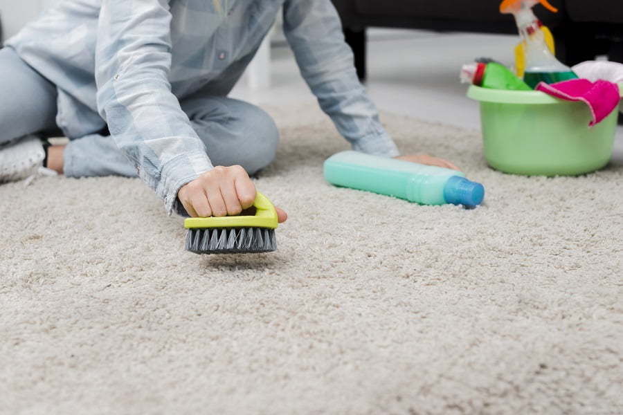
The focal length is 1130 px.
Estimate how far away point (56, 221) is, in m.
1.859
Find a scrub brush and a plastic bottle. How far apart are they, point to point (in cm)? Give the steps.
Scrub brush: pixel (235, 232), depth ≈ 153.3 cm
Plastic bottle: pixel (402, 180), depth ≈ 193.2 cm
Offset in the image plane ≈ 27.1 cm
Depth offset = 193.2 − 153.3 = 39.9 cm
Distance = √(offset in the image plane² + depth offset²) = √(27.1² + 39.9²) = 48.2 cm
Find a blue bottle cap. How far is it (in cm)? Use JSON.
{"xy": [463, 191], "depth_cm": 185.6}
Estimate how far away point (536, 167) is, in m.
2.062
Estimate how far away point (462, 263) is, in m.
1.614
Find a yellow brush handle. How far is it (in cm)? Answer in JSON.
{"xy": [241, 221], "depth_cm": 150.7}
